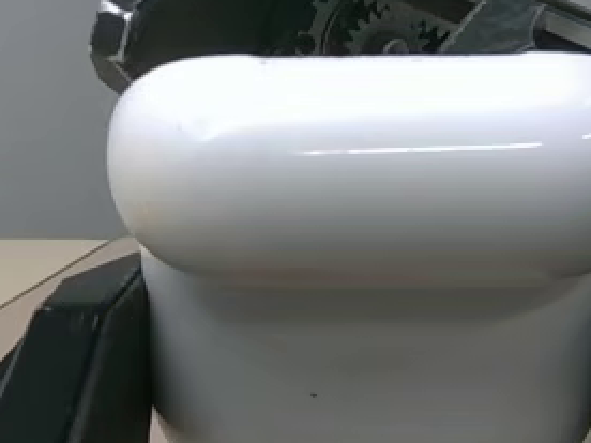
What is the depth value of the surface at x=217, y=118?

2.9 inches

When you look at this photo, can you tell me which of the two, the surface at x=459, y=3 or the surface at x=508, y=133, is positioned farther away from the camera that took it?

The surface at x=459, y=3

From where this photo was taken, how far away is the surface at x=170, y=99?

3.0 inches

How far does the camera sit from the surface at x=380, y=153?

2.8 inches

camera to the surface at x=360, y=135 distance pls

2.9 inches

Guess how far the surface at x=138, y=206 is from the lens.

3.0 inches

